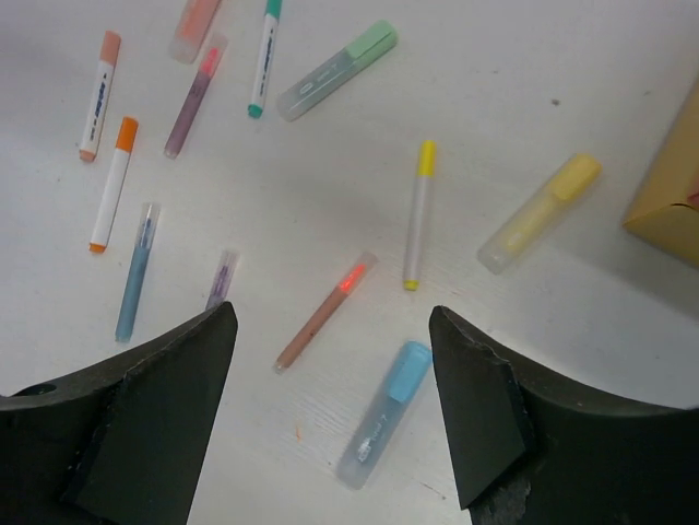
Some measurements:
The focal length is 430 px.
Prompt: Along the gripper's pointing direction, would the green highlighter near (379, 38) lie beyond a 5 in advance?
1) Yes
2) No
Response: 1

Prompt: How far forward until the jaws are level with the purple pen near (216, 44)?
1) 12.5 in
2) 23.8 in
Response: 1

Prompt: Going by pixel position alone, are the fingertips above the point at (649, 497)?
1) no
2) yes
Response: 2

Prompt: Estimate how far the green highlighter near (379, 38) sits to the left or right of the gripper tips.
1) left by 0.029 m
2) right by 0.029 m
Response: 2

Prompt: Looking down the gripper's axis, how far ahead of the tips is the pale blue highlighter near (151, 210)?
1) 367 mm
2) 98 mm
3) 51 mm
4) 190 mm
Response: 4

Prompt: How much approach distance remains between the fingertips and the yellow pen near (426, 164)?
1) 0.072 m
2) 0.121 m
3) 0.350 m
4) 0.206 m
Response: 4

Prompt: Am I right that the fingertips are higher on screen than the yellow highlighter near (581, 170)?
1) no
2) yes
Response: 1

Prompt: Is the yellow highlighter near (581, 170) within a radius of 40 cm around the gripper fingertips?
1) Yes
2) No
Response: 1

